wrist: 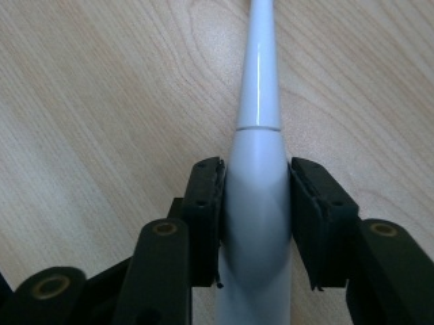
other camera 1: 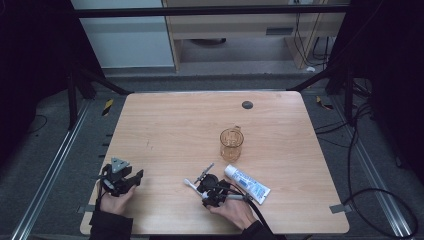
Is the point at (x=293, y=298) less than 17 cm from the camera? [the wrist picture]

Yep.

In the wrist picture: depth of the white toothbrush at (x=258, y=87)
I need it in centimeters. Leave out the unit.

8.6

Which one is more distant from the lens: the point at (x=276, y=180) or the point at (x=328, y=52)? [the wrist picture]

point at (x=328, y=52)

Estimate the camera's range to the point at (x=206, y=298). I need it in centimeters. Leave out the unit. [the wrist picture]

9.9

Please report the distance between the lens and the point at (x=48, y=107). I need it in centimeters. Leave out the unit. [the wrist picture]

12.3

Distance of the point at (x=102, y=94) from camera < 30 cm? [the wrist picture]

Yep.

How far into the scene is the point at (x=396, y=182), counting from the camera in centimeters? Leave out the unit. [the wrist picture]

10.7

